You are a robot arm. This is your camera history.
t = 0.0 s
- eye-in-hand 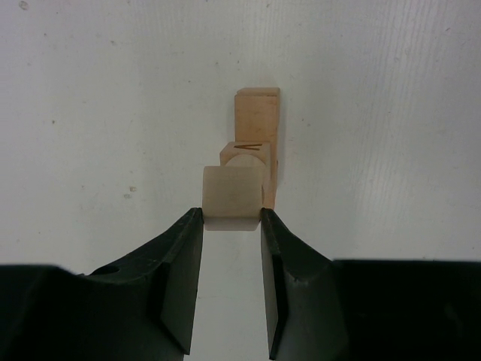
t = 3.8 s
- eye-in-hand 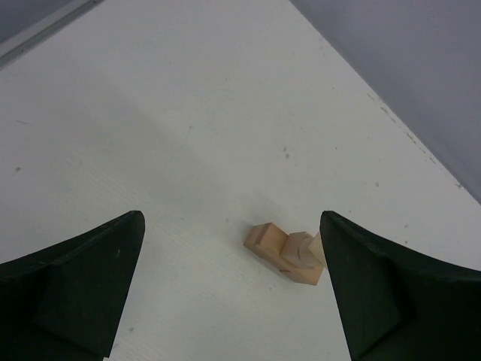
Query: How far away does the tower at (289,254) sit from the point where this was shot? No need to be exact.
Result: About 32 cm.
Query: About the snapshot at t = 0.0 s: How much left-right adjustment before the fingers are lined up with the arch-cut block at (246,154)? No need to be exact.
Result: 1 cm to the right.
